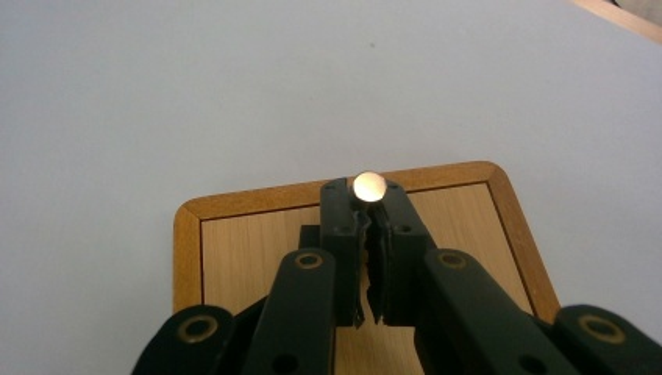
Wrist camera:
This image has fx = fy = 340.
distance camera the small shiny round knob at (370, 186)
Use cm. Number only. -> 8.8
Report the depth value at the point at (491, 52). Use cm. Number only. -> 20.6
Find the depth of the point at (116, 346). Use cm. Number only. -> 12.4
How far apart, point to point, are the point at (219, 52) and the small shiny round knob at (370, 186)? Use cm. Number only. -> 14.5
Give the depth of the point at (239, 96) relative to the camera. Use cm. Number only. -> 17.7
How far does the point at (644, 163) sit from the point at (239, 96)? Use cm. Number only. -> 21.5
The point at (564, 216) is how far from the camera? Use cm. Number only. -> 16.0
